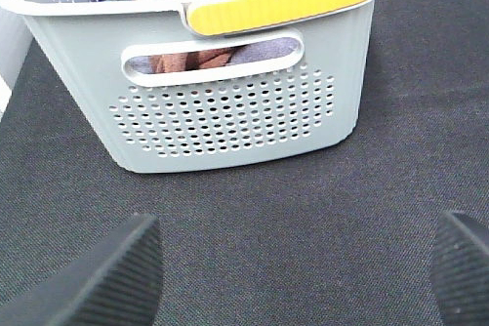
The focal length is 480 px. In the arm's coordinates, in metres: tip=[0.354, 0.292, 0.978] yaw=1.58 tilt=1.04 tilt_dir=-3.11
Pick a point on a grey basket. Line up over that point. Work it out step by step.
Grey basket: pixel (229, 114)
Where the gripper would land: below the picture
Offset right in the picture ≈ -0.054 m
Offset up in the picture ≈ 0.189 m
Picture right, in the arm's axes = (cos(yaw), sin(yaw)) = (cos(1.58), sin(1.58)) = (-0.009, 1.000)
Picture up, in the arm's axes = (-sin(yaw), cos(yaw)) = (-1.000, -0.009)
Move = offset right * picture right + offset up * picture up = -0.054 * (-0.009, 1.000) + 0.189 * (-1.000, -0.009) = (-0.189, -0.056) m
Goal = tip + move = (0.354, 0.292) + (-0.189, -0.056) = (0.165, 0.236) m
Distance to move = sqrt((-0.189)^2 + (-0.056)^2) = 0.197 m
Lined up to begin with (within 0.02 m)? 0.197 >= 0.02, so no
